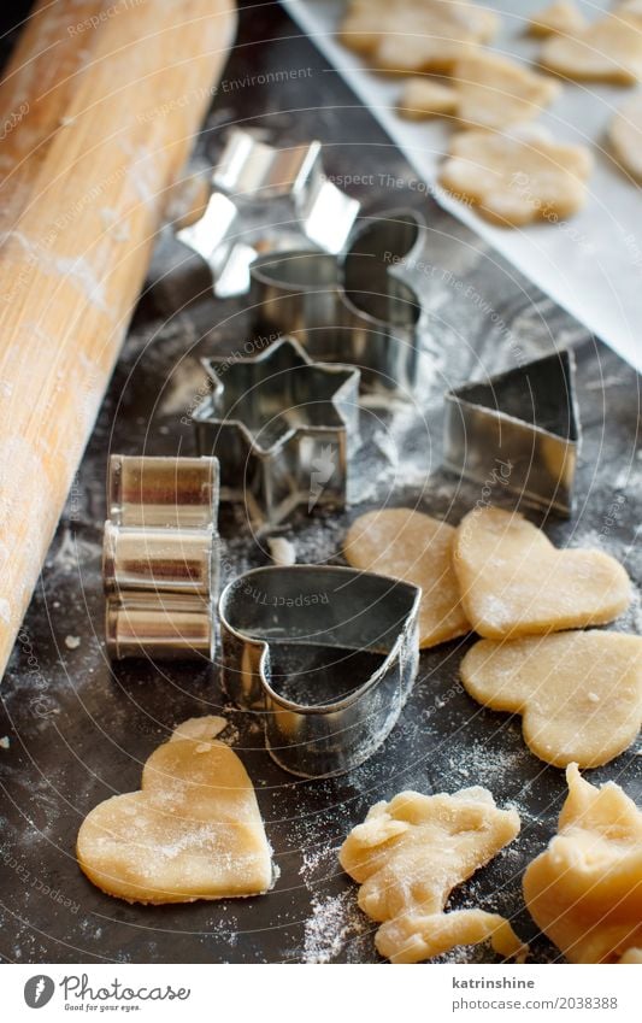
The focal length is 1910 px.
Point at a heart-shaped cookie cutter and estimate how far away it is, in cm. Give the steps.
Position in the image: (321, 659)
Edge pixels: (294, 565), (349, 768)
Size in pixels = sqrt((349 - 294)^2 + (768 - 565)^2) = 210 px
Physical size: about 4.3 cm
Distance = focal length * physical size / size in pixels = 1910 * 4.3 / 210 = 39.1 cm
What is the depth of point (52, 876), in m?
0.362
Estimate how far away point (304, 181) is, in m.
0.514
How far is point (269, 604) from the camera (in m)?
0.396
